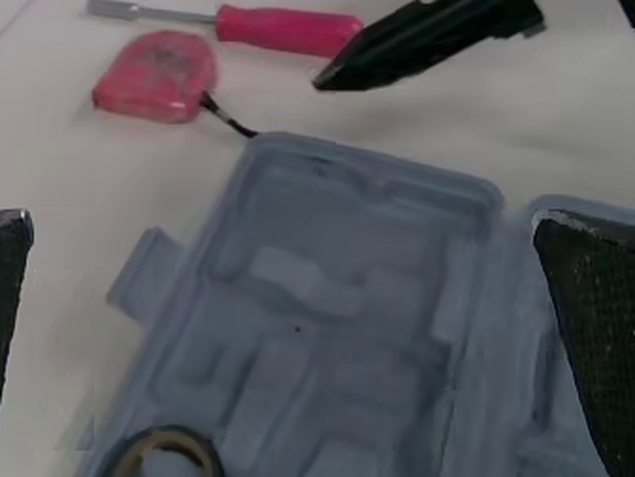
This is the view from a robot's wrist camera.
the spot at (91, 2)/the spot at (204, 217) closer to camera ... The spot at (204, 217)
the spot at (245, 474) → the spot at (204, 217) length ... 12.1 cm
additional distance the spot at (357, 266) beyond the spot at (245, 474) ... 5.5 cm
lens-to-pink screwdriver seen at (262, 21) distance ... 41.3 cm
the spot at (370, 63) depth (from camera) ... 28.5 cm
